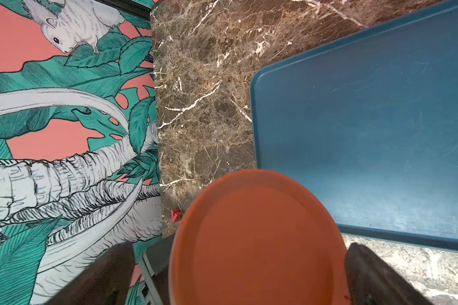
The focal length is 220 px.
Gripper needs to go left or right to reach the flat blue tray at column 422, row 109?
Right.
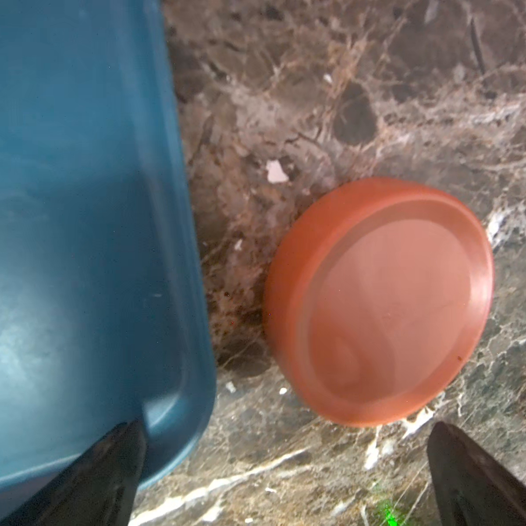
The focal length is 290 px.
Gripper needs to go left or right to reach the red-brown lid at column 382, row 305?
Right.
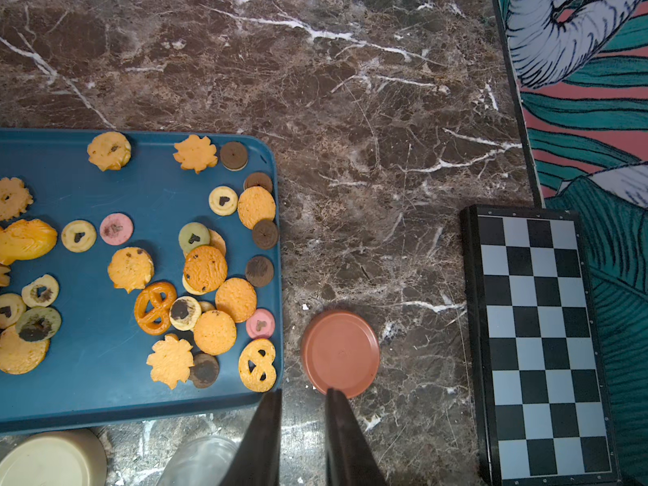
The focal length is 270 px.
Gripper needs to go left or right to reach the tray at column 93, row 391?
Left.
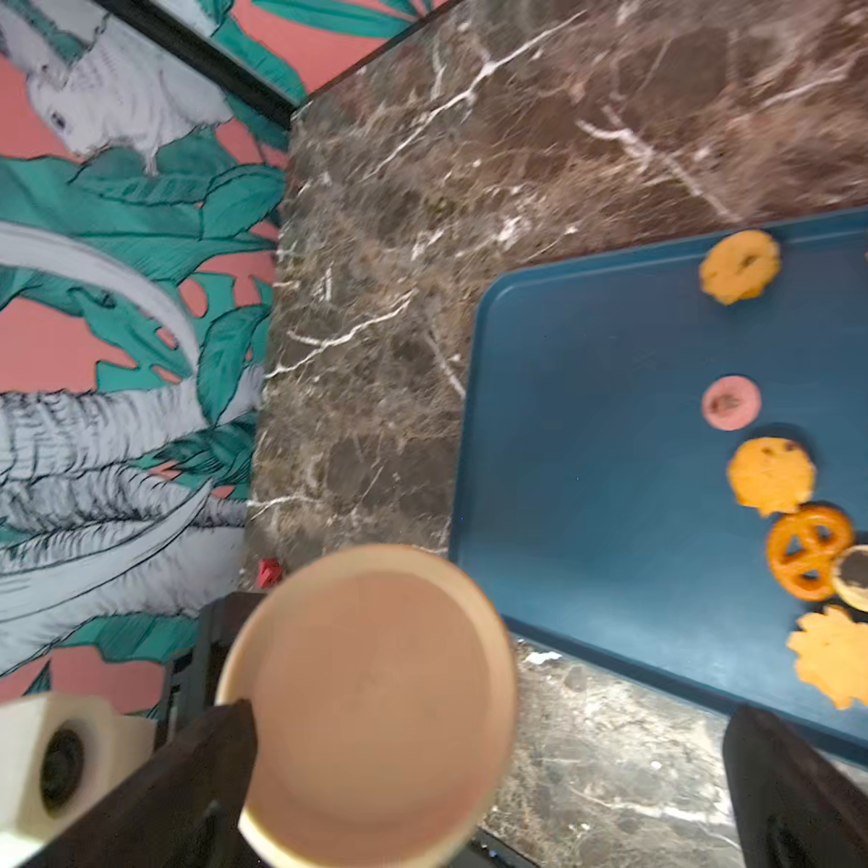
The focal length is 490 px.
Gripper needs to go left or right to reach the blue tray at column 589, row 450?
Right.
